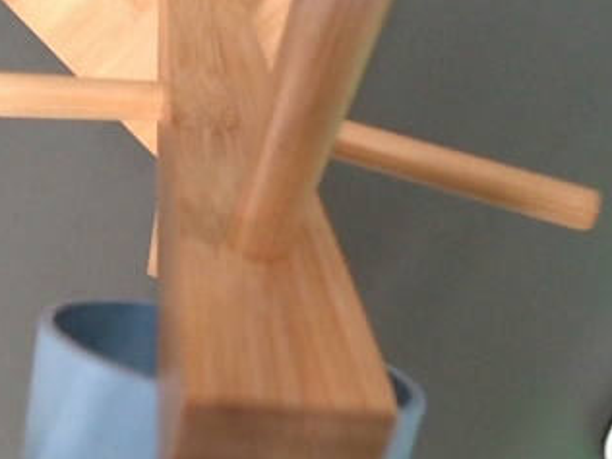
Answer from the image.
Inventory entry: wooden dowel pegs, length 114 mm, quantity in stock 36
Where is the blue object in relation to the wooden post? The blue object is partly hidden behind the lower end of the wooden post.
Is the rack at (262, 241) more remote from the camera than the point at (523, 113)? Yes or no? No.
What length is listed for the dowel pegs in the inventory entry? 114 mm
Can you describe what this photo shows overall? A light wooden stand with a square post and round pegs sticking out fills much of the view. Parts of a blue cup-like object show on either side of the post, against a plain dark grey background. The close-up view is slightly blurry.
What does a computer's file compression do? It encodes a file's data more compactly so that it usually takes up less storage space.
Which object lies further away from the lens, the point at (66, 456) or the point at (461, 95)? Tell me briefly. The point at (461, 95) is further away.
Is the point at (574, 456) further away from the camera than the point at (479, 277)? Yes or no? Yes.
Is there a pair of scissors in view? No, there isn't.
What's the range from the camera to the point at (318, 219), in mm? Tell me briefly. About 123 mm.
